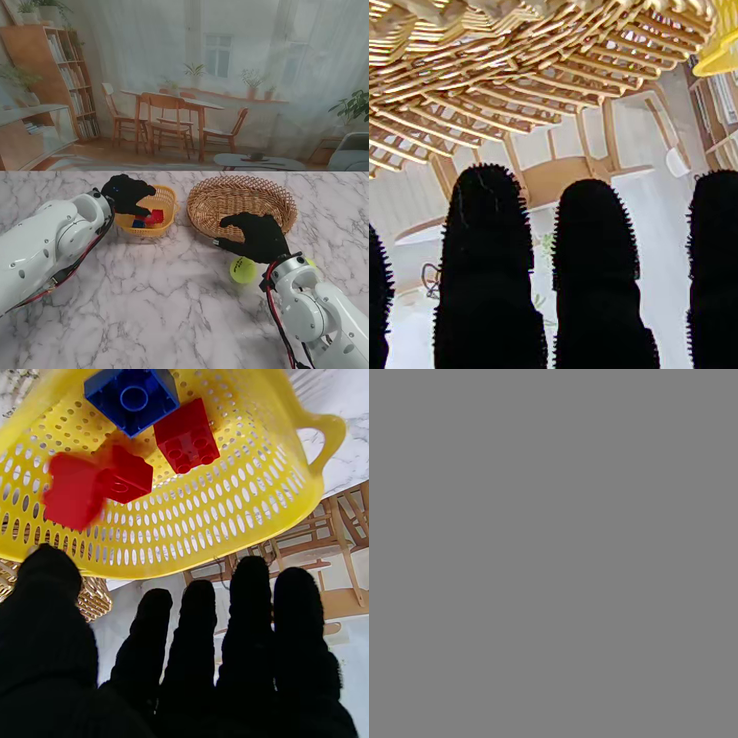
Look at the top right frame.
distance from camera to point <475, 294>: 4.2 in.
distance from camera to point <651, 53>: 11.6 in.
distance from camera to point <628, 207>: 34.1 in.
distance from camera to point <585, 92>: 13.4 in.
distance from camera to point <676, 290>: 33.8 in.
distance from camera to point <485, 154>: 30.3 in.
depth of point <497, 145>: 30.7 in.
